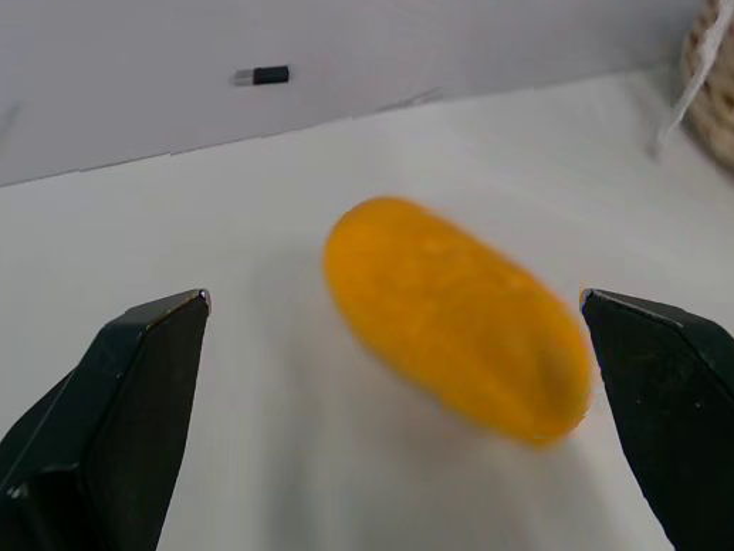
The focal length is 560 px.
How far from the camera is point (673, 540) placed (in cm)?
7.8

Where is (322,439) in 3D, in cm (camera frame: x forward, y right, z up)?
(19.0, -1.5, -5.6)

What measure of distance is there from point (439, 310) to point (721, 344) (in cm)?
9.6

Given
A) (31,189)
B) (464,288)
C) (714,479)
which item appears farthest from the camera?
(31,189)

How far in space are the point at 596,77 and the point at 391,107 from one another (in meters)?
0.122

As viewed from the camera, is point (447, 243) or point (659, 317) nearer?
point (659, 317)

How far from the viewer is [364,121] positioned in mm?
315

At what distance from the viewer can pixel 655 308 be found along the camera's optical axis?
0.086 meters

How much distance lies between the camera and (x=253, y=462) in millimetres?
186

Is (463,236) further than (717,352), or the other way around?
(463,236)

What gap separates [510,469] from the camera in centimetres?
17.7

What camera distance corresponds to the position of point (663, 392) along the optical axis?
3.16 inches

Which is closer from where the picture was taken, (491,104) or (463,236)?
(463,236)

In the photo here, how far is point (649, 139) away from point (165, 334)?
28.2 cm

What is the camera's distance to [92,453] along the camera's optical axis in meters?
0.060

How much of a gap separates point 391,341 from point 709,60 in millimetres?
199

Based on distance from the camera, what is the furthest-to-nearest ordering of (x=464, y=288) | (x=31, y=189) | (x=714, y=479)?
(x=31, y=189) → (x=464, y=288) → (x=714, y=479)

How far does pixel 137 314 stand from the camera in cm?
8.2

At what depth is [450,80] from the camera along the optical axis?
1.110 ft

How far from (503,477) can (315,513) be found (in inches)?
2.35

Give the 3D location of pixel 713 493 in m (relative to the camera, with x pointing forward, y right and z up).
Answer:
(0.069, 0.043, -0.027)

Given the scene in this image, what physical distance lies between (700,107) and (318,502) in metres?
0.256

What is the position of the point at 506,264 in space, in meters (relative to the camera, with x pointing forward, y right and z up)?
(0.171, 0.042, 0.003)
